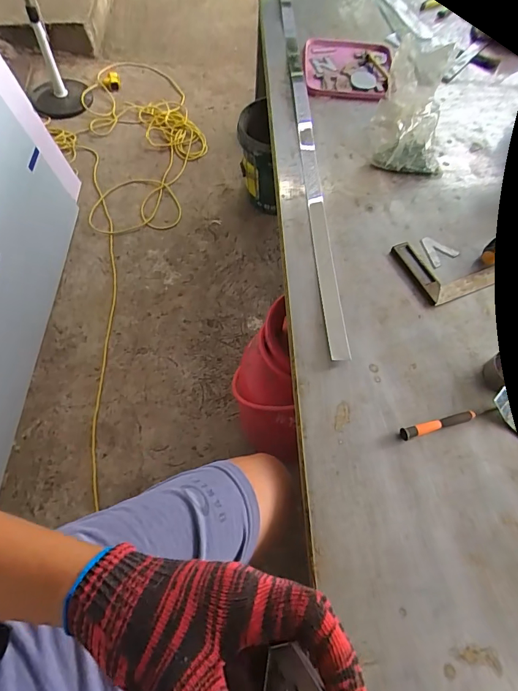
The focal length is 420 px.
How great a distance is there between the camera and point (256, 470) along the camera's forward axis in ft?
1.622

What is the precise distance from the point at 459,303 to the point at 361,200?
234 millimetres

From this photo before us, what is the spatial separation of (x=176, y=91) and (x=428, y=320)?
209.9 centimetres

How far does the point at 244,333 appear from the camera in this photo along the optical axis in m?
1.423

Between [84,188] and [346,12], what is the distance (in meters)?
1.166

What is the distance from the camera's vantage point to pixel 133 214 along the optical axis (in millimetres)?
1645

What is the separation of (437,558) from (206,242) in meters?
1.400

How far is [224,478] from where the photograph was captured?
47.4 centimetres

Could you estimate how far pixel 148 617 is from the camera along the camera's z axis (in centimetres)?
22.4

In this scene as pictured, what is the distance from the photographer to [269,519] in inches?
18.22

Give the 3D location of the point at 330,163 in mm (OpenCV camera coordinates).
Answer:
(129, -328, 748)

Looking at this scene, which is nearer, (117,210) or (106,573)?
(106,573)

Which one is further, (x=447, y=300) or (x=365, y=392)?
(x=447, y=300)

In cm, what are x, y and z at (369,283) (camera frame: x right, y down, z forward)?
(16.1, -9.0, 60.7)

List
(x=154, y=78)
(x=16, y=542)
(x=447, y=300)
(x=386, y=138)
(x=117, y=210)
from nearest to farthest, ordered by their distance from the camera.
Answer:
(x=16, y=542) < (x=447, y=300) < (x=386, y=138) < (x=117, y=210) < (x=154, y=78)

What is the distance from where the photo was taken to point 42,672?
33.1 cm

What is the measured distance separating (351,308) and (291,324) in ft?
0.281

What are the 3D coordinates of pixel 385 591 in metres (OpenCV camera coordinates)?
(0.128, 0.249, 0.421)

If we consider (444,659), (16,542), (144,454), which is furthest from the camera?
(144,454)

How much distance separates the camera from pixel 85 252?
1571mm

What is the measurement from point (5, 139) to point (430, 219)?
129.2cm

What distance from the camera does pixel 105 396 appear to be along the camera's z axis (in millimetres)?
1285
